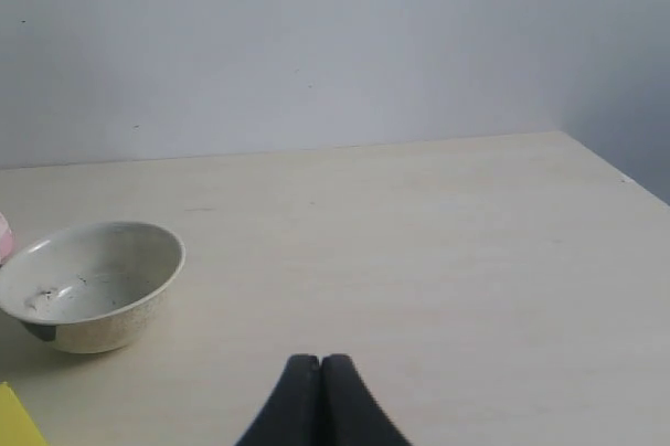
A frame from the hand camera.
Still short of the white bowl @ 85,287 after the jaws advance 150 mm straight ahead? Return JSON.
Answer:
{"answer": true}
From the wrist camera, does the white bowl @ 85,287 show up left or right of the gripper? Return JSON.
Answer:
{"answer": "left"}
